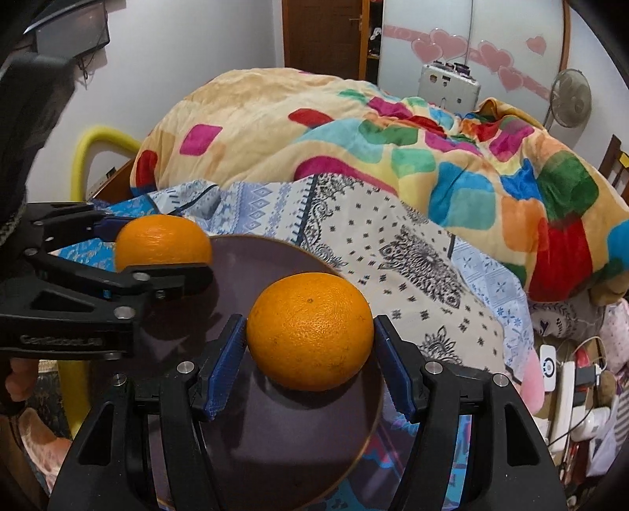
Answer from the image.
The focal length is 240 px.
1. Tell me which of the point at (368, 109) and the point at (381, 391) sits nearer to the lens.
the point at (381, 391)
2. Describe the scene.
A black gripper holds an orange over a dark round plate, with another orange nearby. Behind them are patterned cloths and a bright multicoloured blanket. The room also has a wooden door, a fan and a white cabinet decorated with pink hearts.
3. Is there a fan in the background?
Yes, there is a fan at the upper right.
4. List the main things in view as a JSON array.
["oranges", "dark plate", "black gripper", "colourful blanket", "patterned cloth", "fan", "silver case", "wooden door", "white cabinet with hearts"]
